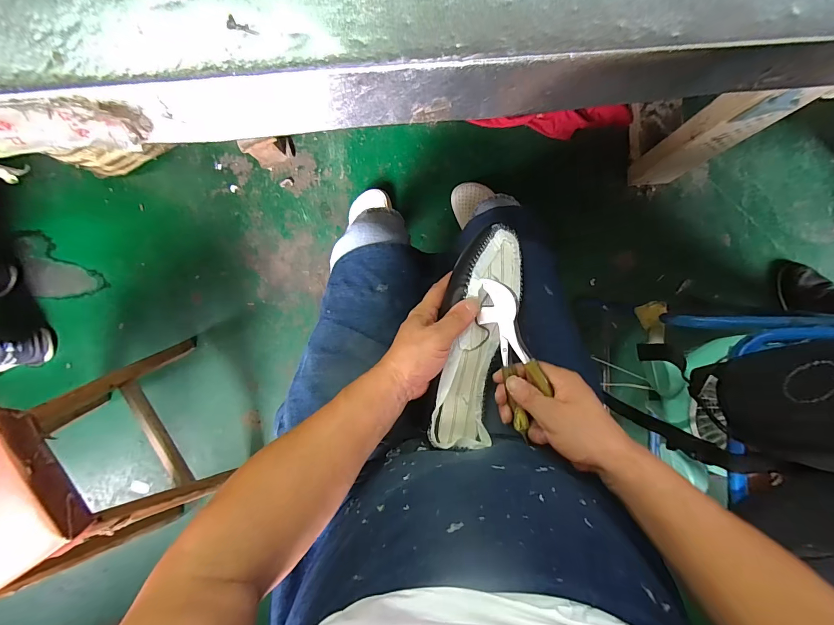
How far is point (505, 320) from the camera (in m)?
0.37
